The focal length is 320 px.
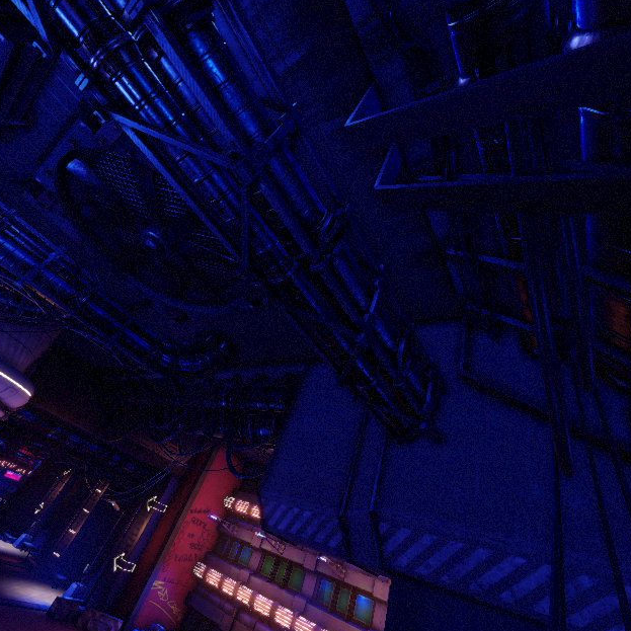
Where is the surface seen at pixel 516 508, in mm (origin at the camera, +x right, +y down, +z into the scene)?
(3104, 2989, 5011)

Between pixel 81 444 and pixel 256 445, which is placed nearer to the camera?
pixel 256 445

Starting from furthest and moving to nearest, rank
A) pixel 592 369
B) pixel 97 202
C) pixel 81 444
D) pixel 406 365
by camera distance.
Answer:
pixel 81 444
pixel 97 202
pixel 406 365
pixel 592 369

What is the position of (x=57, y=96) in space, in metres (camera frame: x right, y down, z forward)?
(-5.44, -4.61, 6.83)

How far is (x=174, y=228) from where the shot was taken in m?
7.27

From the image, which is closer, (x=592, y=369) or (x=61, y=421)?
(x=592, y=369)

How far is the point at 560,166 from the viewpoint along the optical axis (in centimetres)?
305

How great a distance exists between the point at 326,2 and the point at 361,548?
9564mm

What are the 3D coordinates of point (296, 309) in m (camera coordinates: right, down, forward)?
(-0.25, -0.08, 4.29)

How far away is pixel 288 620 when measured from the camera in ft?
63.0

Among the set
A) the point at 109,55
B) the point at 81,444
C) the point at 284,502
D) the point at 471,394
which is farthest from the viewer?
the point at 81,444

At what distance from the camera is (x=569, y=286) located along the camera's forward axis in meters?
3.13

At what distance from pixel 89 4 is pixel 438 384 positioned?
710 cm

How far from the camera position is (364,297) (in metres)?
4.75

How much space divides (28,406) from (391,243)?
1053 inches

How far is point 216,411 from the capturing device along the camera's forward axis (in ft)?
54.3

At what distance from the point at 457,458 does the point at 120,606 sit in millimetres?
28202

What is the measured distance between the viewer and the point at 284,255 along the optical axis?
393 centimetres

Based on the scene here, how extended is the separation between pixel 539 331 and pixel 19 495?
58233 millimetres

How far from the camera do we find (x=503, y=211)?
2.97 m

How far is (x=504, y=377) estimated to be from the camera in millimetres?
6448

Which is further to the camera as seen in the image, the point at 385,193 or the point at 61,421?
the point at 61,421

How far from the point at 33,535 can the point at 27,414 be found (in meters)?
19.2
